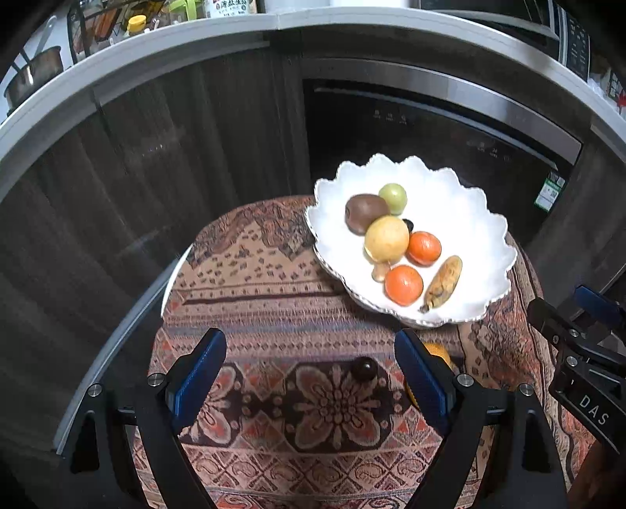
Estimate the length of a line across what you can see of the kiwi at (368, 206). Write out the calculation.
Real size ~ 6.1 cm
Edges: (346, 224), (381, 197)
Size in pixels = sqrt((381 - 346)**2 + (224 - 197)**2) = 44 px
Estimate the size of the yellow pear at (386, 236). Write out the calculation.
Real size ~ 6.0 cm
Edges: (385, 263), (388, 214)
Size in pixels = sqrt((388 - 385)**2 + (263 - 214)**2) = 49 px
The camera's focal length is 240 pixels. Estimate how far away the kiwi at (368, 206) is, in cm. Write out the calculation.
Distance = focal length * real size / size in pixels = 240 * 6.1 / 44 = 33.3 cm
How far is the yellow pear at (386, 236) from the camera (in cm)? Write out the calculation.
Distance = focal length * real size / size in pixels = 240 * 6.0 / 49 = 29.4 cm
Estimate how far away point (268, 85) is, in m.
0.404
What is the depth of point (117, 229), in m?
0.277
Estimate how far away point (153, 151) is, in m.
0.278
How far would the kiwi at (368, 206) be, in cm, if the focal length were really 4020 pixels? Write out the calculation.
Distance = focal length * real size / size in pixels = 4020 * 6.1 / 44 = 557.3 cm
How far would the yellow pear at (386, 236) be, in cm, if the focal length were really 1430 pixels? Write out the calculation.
Distance = focal length * real size / size in pixels = 1430 * 6.0 / 49 = 175.1 cm
